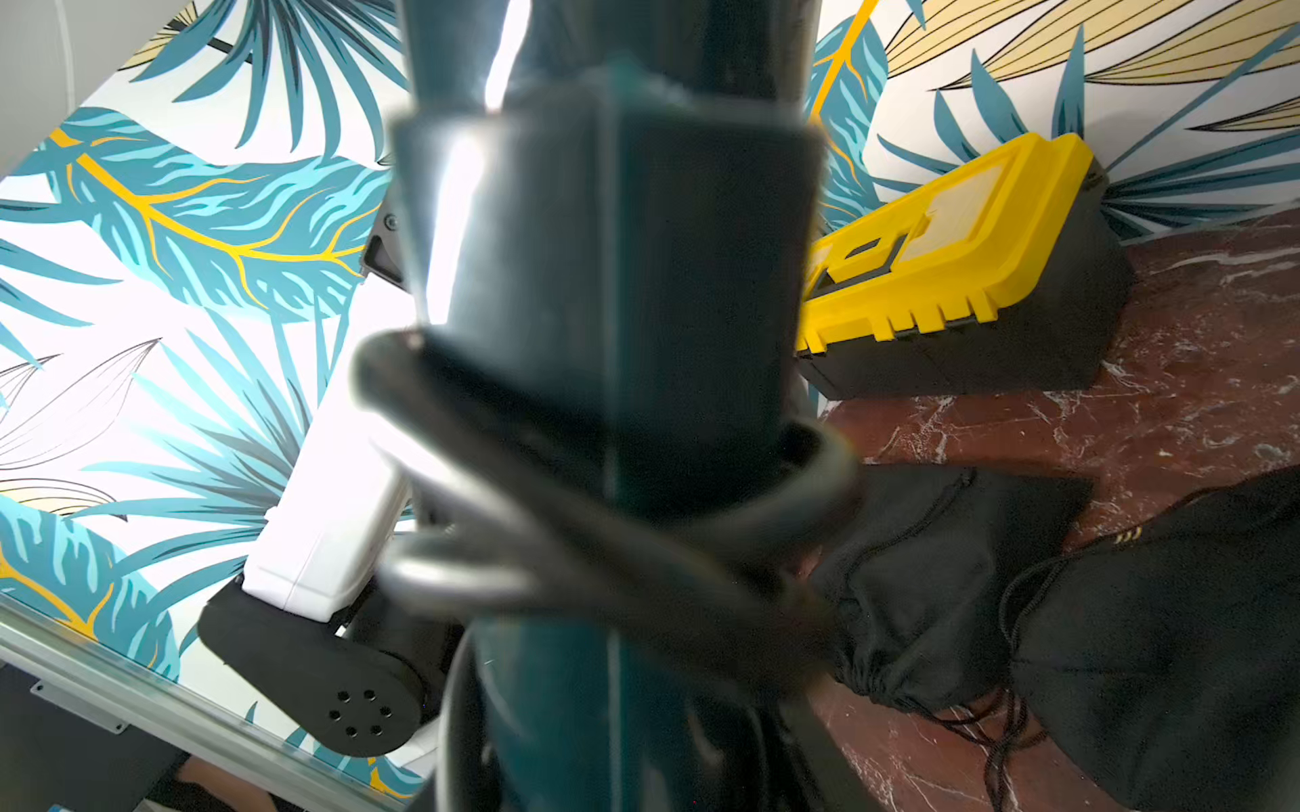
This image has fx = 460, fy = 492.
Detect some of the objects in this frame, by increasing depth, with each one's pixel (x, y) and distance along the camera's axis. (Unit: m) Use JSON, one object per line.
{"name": "black drawstring bag", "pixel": [915, 589], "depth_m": 0.353}
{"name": "yellow black toolbox", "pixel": [1005, 271], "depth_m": 0.367}

